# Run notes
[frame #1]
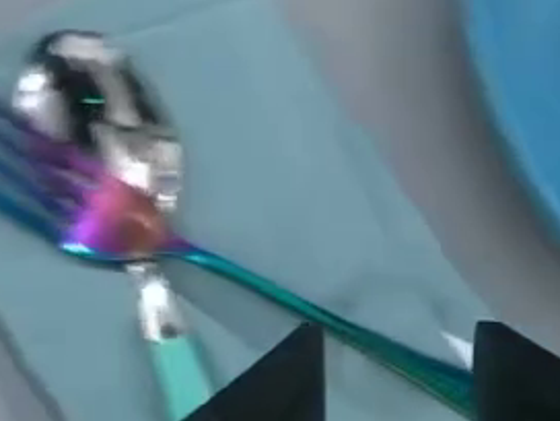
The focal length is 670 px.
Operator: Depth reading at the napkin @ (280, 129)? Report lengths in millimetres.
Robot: 206 millimeters
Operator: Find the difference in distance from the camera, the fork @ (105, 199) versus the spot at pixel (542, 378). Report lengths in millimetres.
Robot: 105 millimeters
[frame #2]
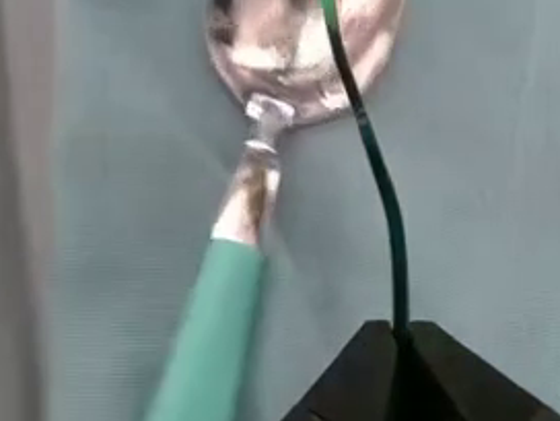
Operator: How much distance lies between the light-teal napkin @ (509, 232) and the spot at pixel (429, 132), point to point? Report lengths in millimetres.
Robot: 28 millimeters
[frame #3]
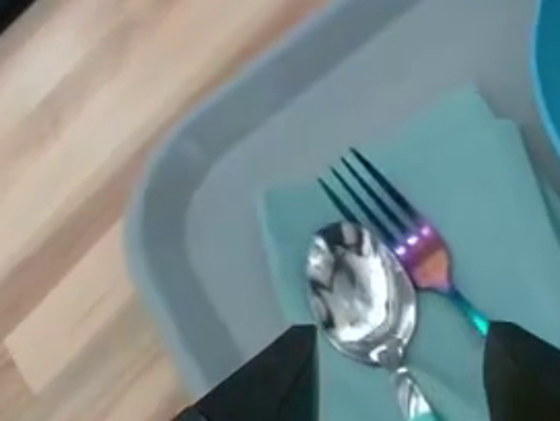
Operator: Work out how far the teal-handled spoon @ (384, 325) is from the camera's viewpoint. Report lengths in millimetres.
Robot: 248 millimeters
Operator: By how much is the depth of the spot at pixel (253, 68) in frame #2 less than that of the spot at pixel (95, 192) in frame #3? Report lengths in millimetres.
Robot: 239 millimeters
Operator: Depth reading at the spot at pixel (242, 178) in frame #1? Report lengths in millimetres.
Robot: 199 millimeters
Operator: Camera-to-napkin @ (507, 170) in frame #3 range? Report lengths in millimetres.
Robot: 264 millimeters
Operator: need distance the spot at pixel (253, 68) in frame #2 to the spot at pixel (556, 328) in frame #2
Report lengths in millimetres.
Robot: 84 millimeters
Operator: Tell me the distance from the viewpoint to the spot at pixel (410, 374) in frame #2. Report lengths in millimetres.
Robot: 88 millimeters
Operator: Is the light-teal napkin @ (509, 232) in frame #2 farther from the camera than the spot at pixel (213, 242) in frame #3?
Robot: no
